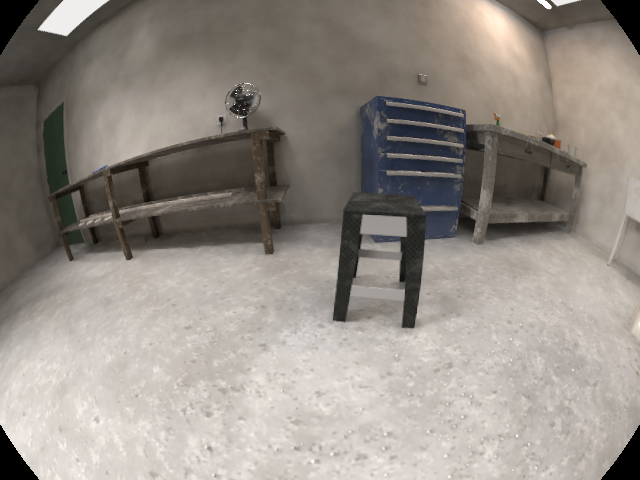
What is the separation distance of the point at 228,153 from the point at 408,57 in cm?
174.5

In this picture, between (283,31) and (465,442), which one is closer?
(465,442)

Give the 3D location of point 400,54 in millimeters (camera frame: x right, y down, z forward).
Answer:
(678, -1562, 1327)

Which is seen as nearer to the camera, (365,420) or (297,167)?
(365,420)

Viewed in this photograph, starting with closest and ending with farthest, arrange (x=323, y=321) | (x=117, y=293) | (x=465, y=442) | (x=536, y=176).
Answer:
(x=465, y=442)
(x=323, y=321)
(x=117, y=293)
(x=536, y=176)

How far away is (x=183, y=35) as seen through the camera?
43.41 inches

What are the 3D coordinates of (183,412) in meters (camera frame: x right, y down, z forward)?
(-0.417, 0.527, 0.442)

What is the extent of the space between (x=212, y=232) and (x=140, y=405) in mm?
1599

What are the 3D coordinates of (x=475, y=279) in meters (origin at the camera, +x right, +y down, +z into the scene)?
(0.859, 0.218, 1.008)

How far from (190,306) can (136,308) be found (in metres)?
0.357

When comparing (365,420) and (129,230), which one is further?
(129,230)

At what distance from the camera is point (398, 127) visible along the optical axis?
46.94 inches

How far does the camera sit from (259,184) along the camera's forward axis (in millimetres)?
1225

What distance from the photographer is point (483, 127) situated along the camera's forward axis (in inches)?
42.66

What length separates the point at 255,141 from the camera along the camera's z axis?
1.124m

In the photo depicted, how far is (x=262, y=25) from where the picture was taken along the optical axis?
1.174 metres

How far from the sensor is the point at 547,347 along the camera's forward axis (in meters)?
0.489

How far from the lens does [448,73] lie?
1.378 meters

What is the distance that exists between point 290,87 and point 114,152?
1.901 m

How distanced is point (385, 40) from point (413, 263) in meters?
1.856

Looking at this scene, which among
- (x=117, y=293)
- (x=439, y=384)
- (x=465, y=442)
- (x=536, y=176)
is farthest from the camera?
(x=536, y=176)

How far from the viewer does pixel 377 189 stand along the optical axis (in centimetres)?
135.0

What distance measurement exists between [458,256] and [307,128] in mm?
1437
